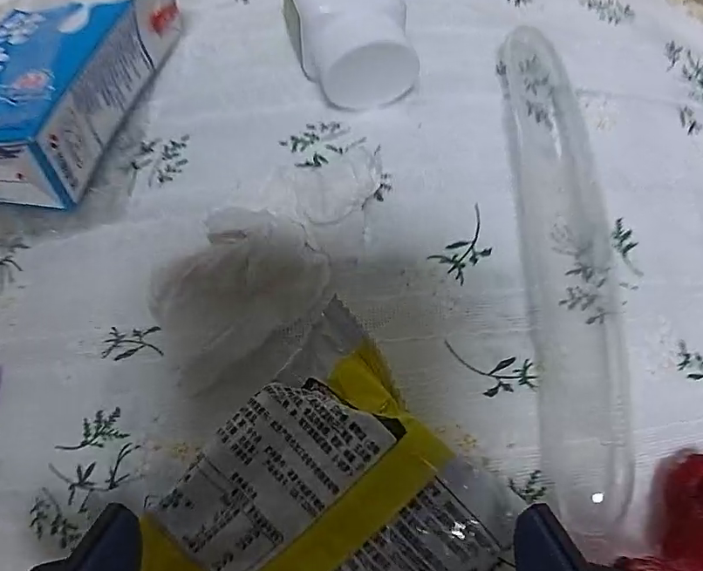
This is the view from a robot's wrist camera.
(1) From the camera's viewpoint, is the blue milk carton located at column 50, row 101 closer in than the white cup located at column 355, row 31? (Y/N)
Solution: Y
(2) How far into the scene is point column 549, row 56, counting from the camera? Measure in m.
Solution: 0.226
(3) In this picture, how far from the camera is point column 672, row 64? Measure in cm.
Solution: 23.4
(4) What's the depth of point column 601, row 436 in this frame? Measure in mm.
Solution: 148
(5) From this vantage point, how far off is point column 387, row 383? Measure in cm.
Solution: 14.7
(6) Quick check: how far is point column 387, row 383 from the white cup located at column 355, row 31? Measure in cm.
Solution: 12.1
